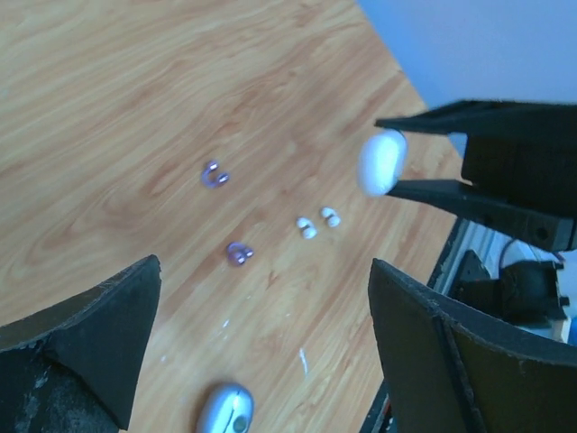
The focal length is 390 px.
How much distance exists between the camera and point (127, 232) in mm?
354

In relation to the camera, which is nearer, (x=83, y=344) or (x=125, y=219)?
(x=83, y=344)

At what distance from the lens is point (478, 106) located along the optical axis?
285mm

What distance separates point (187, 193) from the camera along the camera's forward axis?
40.2cm

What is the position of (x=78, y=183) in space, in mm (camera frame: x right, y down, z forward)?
(-188, -30, 339)

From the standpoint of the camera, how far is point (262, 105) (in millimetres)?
501

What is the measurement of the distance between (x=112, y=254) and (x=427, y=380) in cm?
31.1

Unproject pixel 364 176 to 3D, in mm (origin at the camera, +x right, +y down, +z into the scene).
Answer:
(47, -25, 247)

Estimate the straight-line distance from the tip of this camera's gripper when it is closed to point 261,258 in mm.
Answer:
289

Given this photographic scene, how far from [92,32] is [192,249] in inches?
9.58

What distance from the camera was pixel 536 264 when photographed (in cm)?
54.7

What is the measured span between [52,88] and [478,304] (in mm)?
617

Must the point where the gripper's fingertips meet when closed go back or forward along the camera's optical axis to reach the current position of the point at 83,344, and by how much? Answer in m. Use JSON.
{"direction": "back", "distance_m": 0.066}

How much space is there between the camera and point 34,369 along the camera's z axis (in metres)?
0.065

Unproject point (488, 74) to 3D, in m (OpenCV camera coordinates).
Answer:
(0.356, -0.253, 0.714)

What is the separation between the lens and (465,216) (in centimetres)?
26.7

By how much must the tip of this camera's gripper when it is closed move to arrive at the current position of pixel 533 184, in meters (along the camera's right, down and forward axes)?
(0.165, -0.039, 0.106)

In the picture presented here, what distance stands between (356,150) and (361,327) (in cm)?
25.6

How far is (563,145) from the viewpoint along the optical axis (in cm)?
23.5

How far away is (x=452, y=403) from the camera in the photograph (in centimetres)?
8.4

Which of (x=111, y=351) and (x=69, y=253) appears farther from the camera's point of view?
(x=69, y=253)

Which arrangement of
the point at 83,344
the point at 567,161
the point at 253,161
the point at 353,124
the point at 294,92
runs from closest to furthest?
the point at 83,344, the point at 567,161, the point at 253,161, the point at 294,92, the point at 353,124

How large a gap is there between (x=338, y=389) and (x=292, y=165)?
27.6 cm

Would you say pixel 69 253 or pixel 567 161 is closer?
pixel 567 161

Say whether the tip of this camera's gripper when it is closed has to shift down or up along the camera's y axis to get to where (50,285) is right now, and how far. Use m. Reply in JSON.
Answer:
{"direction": "down", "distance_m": 0.037}

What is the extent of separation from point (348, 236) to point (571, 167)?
1.039 feet

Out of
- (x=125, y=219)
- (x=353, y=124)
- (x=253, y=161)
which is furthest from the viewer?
(x=353, y=124)
